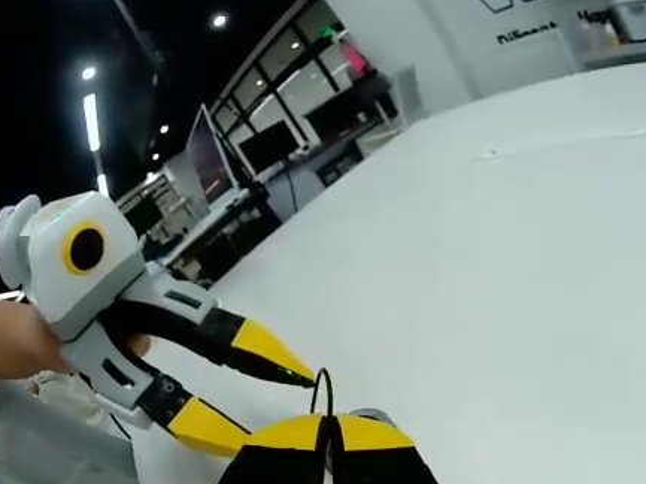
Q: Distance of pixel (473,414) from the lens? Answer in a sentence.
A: That's 129 millimeters.
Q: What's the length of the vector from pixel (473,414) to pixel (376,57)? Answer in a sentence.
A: I get 2367 millimeters.
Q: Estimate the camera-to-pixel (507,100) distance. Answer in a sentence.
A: The depth is 659 millimeters.
